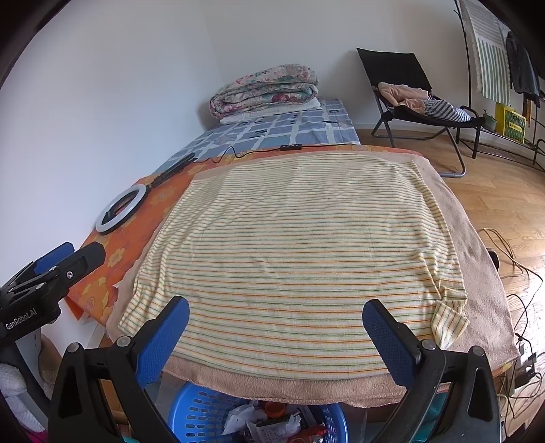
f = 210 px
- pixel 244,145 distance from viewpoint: 795 millimeters.
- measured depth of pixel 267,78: 979 millimeters.
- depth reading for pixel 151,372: 61 millimeters.
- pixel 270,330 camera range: 222 millimeters.
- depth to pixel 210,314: 252 millimeters.
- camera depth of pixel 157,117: 885 millimeters.
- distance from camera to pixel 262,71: 986 millimeters.
